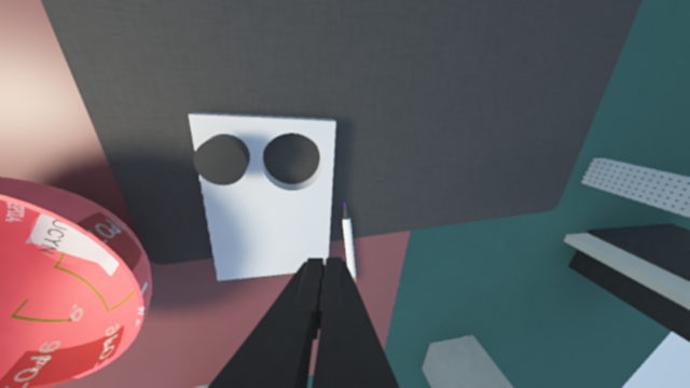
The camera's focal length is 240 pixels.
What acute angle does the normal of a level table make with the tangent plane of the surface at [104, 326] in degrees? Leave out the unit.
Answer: 31
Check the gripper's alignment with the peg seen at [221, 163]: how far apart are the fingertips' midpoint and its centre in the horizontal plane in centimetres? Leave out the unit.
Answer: 6.5
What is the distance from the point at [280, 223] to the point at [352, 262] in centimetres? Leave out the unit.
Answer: 9.6
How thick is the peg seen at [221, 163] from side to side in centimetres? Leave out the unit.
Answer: 3.3
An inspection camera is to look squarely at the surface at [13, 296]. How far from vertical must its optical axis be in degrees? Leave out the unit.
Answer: 47
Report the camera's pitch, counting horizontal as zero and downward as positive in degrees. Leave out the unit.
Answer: 63
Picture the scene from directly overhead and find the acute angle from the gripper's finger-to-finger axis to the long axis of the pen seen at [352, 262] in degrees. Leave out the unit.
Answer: 85
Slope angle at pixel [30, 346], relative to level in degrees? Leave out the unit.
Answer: 65
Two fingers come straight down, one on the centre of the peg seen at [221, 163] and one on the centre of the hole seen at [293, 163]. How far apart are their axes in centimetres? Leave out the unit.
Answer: 5.0
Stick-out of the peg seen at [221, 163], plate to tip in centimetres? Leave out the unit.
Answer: 2.1
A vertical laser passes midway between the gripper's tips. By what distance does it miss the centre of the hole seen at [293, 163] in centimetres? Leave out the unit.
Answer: 2.2
